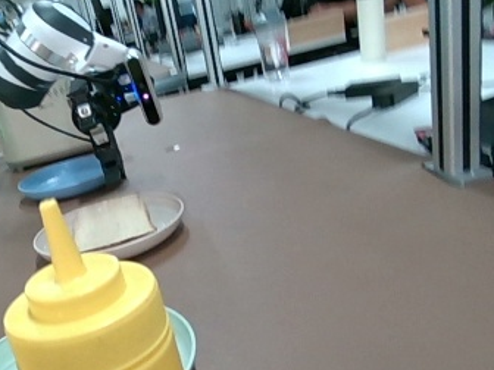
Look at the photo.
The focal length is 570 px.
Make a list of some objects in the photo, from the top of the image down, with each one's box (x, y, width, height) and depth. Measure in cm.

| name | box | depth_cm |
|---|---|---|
| black power adapter | [332, 76, 69, 22] | 119.1 |
| black power adapter | [372, 81, 47, 28] | 107.7 |
| blue bowl | [18, 154, 86, 46] | 105.5 |
| white plate | [34, 192, 150, 68] | 76.3 |
| bread slice | [69, 194, 87, 59] | 75.4 |

